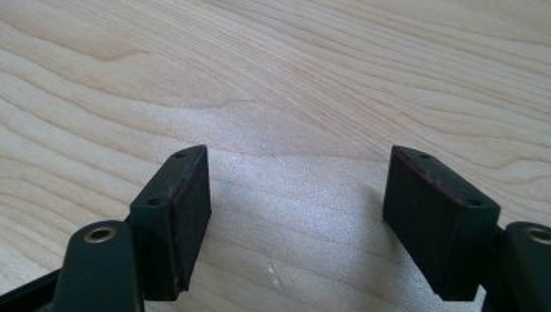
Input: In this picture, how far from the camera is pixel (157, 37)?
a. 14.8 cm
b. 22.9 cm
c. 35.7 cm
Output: a.
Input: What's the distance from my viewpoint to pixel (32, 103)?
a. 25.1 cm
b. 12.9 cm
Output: b.
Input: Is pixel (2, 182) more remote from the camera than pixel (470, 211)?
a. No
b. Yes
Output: b.
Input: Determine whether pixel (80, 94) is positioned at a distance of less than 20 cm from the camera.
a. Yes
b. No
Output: a.
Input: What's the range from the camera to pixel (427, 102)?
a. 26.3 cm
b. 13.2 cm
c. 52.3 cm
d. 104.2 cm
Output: b.
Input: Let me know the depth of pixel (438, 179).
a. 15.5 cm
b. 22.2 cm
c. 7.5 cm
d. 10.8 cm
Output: c.
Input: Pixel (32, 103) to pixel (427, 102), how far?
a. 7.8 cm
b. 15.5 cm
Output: b.
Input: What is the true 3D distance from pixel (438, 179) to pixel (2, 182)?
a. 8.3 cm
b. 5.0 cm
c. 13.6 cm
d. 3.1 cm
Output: c.
